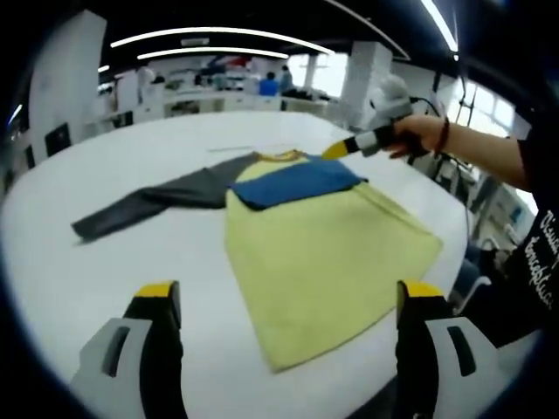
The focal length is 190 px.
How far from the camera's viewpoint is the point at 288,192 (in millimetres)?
331

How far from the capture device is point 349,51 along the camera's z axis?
352.2 cm

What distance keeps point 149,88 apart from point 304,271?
2405mm

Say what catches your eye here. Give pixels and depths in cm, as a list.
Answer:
- garment (323, 236): 26.2 cm

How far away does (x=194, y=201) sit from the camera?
0.894 ft

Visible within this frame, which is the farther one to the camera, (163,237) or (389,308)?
(163,237)

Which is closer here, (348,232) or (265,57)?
(348,232)

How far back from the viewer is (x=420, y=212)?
0.362 m

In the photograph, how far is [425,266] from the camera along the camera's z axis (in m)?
0.229

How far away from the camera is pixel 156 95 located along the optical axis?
4.823ft

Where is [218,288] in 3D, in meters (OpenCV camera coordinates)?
(-0.072, 0.088, 0.174)

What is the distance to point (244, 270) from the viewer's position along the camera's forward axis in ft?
0.652

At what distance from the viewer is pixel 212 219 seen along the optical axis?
0.255 meters

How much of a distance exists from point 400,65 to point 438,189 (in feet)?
15.651

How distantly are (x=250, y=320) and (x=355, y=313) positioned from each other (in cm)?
11.2

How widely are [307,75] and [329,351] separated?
6.397 m

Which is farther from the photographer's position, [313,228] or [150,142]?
[150,142]

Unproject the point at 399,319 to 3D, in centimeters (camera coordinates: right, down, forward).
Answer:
(5.9, 6.0, 7.0)
